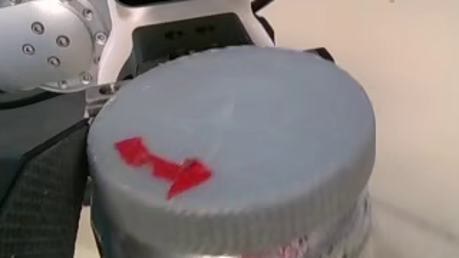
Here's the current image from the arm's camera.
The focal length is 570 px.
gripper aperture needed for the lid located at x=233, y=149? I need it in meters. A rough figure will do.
~0.05 m
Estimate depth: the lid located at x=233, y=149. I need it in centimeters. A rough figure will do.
~9 cm
